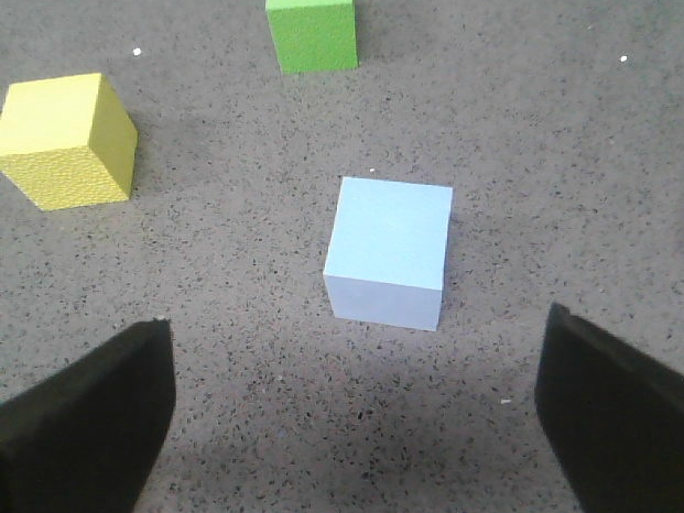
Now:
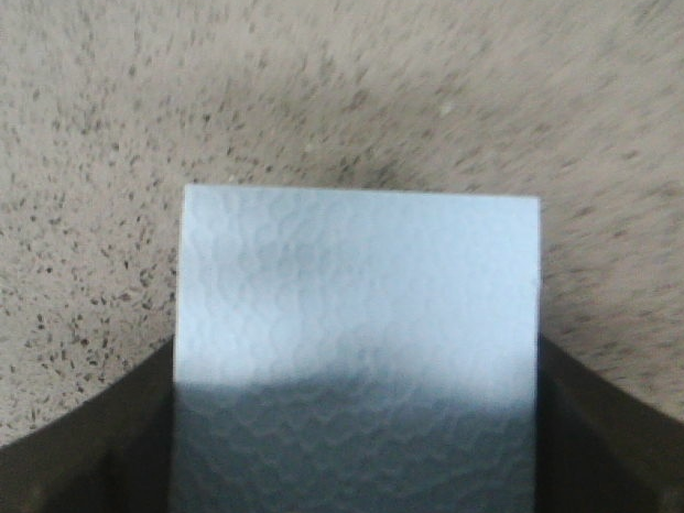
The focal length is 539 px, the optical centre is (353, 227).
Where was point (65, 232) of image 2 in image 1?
[269, 223]
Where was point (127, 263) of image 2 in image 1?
[298, 237]
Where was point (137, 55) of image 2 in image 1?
[307, 148]
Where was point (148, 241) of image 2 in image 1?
[308, 227]
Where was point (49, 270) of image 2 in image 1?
[260, 239]
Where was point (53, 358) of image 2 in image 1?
[259, 279]
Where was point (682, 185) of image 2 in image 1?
[588, 203]
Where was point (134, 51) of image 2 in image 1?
[306, 147]
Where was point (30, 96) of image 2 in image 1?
[255, 166]
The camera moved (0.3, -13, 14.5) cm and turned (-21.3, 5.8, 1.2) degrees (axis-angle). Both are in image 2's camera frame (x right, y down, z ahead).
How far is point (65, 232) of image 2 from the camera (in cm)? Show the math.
In image 1: (269, 223)
Lens distortion: small
Without the rotation = (269, 223) rotated by (21.3, -5.8, -1.2) degrees = (200, 12)
Disparity in y = 12 − 232 = -220 px
Pixels from centre = 12 − 227 = -215 px
Depth = (focal length × move down − pixels from centre × move ahead) / disparity = (539 × (-13) − (-215) × 14.5) / (-220) = (-7007 − (-3117.5)) / (-220) = -3889.5 / (-220) = 17.7 cm
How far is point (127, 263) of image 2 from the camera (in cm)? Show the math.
In image 1: (298, 237)
Lens distortion: small
Without the rotation = (298, 237) rotated by (21.3, -5.8, -1.2) degrees = (234, 28)
Disparity in y = 28 − 263 = -235 px
Pixels from centre = 28 − 227 = -199 px
Depth = (focal length × move down − pixels from centre × move ahead) / disparity = (539 × (-13) − (-199) × 14.5) / (-235) = (-7007 − (-2885.5)) / (-235) = -4121.5 / (-235) = 17.5 cm
